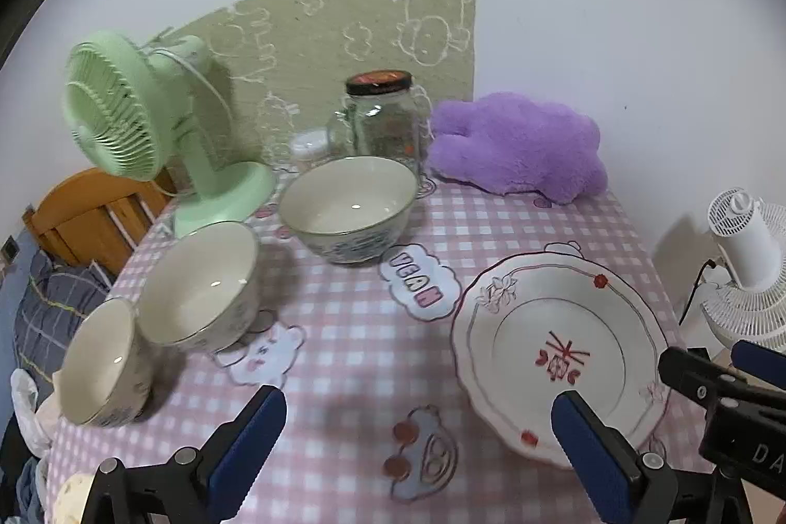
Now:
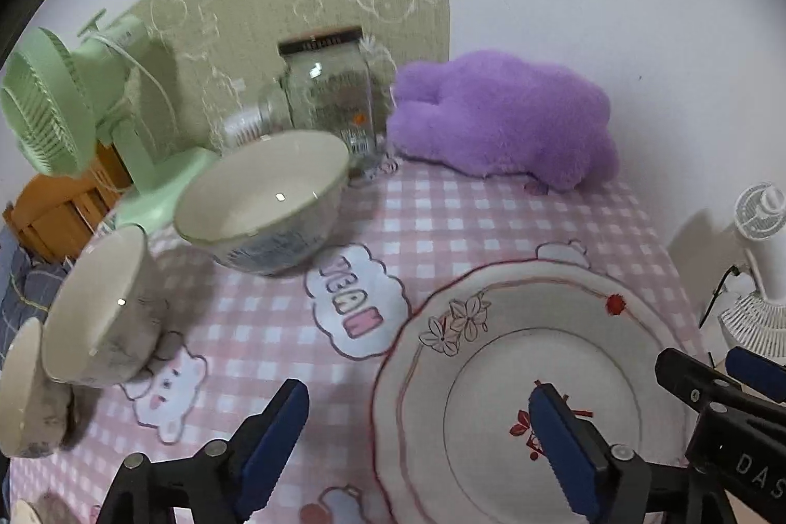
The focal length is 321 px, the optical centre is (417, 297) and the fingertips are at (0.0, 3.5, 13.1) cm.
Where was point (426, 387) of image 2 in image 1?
[481, 333]
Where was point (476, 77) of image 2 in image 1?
[497, 116]
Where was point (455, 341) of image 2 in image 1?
[497, 304]
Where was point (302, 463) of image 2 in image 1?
[393, 393]
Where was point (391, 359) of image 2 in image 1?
[458, 315]
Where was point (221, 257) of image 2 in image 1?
[325, 249]
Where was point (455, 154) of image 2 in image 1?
[482, 177]
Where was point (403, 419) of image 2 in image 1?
[471, 349]
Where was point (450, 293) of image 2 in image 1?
[489, 274]
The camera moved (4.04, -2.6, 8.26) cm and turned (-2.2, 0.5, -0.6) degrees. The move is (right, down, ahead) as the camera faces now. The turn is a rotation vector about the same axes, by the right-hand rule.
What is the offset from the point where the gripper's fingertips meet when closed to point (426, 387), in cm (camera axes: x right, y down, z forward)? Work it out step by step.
In image 1: (481, 333)
Lens distortion: small
Without the rotation = (481, 333) rotated by (2.2, -0.5, 0.6) degrees = (478, 321)
Disparity in y = 321 - 387 = -66 px
Pixels from centre = 321 - 297 = 24 px
Depth = (focal length * move down - pixels from centre * move ahead) / disparity = (321 * (-2.6) - 24 * 8.26) / (-66) = (-834.6 - 198.24) / (-66) = -1032.84 / (-66) = 15.6 cm
Right of the camera = (x - centre x) * depth / focal length = (426 - 417) * 15.6 / 321 = 0.4 cm
Down from the camera = (y - centre y) * depth / focal length = (387 - 297) * 15.6 / 321 = 4.4 cm
From the fingertips = (right, down, depth) - fingertips = (0.4, 4.4, 15.6) - (0.0, 3.5, 13.1) = (0.4, 0.9, 2.5) cm
Would closing now pinch that exact spot? no
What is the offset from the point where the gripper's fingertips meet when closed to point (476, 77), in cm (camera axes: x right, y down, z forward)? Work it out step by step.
In image 1: (497, 116)
Lens distortion: too large to triangulate
Depth ≈ 22.9 cm
Right of the camera ≈ 5.2 cm
Down from the camera ≈ -19.4 cm
From the fingertips = (right, down, depth) - fingertips = (5.2, -19.4, 22.9) - (0.0, 3.5, 13.1) = (5.2, -22.9, 9.8) cm
Would closing now pinch that exact spot? no
